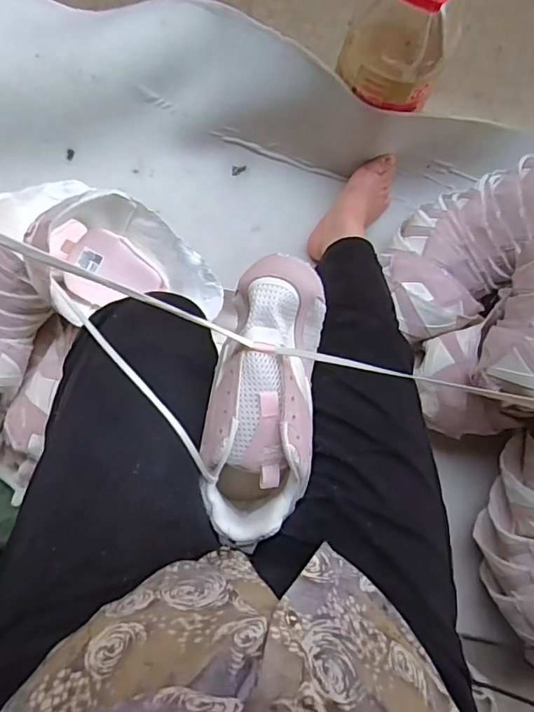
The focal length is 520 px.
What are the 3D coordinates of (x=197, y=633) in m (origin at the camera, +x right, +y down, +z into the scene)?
(-0.039, 0.157, 0.293)

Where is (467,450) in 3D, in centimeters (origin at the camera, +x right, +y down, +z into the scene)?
(28.7, 13.5, 74.2)

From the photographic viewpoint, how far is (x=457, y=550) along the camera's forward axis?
0.73 m

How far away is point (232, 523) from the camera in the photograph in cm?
43.4

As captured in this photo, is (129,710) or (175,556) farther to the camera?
(175,556)

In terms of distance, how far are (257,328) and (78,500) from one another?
0.19 metres

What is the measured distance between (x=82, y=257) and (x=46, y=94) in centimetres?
37.5

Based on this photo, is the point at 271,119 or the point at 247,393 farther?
the point at 271,119

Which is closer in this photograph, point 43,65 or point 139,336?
point 139,336

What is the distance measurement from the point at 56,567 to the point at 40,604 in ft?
0.08

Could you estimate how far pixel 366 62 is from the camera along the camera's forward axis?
2.274 ft

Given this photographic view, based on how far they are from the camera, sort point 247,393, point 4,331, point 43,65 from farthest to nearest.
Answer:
point 43,65, point 4,331, point 247,393

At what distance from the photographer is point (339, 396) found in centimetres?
47.4

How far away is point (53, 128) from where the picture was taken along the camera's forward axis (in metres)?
0.82

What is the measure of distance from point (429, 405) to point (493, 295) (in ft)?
0.67

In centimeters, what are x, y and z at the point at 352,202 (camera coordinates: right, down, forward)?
(13.3, -23.7, 80.0)

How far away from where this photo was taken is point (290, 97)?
830 mm

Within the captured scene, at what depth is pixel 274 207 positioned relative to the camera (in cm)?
86.2

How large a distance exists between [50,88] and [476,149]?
0.74m

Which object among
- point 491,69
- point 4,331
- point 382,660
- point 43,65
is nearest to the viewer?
point 382,660

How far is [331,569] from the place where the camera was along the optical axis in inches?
13.75

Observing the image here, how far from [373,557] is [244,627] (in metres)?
0.15

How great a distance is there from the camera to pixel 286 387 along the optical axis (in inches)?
16.85
